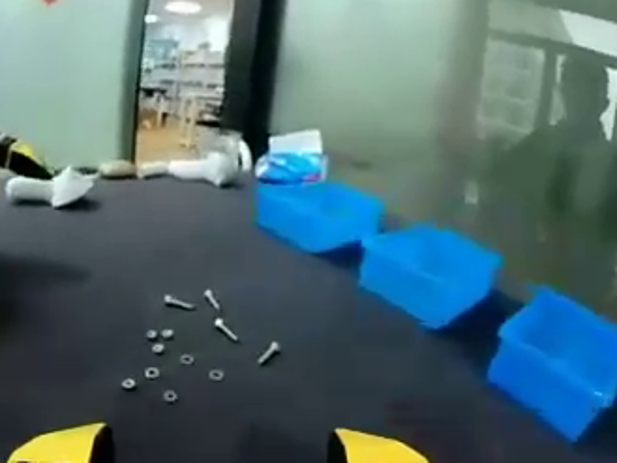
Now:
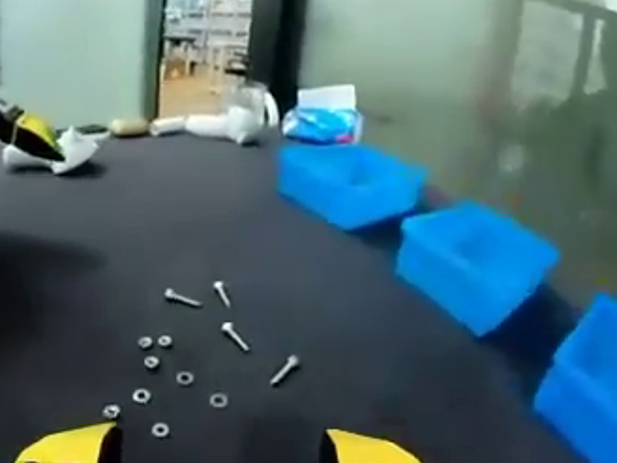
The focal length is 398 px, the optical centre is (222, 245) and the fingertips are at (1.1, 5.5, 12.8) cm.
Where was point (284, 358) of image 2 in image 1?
[267, 343]
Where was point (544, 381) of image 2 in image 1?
[496, 357]
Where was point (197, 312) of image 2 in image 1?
[191, 314]
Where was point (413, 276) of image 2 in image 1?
[374, 285]
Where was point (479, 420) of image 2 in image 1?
[440, 393]
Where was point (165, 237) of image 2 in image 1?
[159, 258]
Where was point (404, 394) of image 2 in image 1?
[374, 379]
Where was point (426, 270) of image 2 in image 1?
[385, 277]
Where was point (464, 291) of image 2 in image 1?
[418, 292]
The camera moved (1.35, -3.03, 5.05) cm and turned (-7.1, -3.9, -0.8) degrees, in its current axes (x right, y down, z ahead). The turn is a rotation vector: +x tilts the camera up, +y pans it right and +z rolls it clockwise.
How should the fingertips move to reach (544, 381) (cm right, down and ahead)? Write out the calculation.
In image 1: (496, 357)
Lens distortion: too large to triangulate
Depth by eye ≈ 20.3 cm
Right of the camera ≈ 23.1 cm
Down from the camera ≈ 9.8 cm
Offset = (right, down, depth) − fingertips = (23.1, 9.8, 20.3) − (1.1, 5.5, 12.8) = (22.0, 4.3, 7.5) cm
Between the fingers? no
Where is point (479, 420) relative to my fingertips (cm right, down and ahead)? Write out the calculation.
In image 1: (440, 393)
Lens distortion: too large to triangulate
Depth by eye ≈ 20.2 cm
Right of the camera ≈ 16.7 cm
Down from the camera ≈ 11.5 cm
Offset = (right, down, depth) − fingertips = (16.7, 11.5, 20.2) − (1.1, 5.5, 12.8) = (15.6, 6.0, 7.4) cm
Between the fingers? no
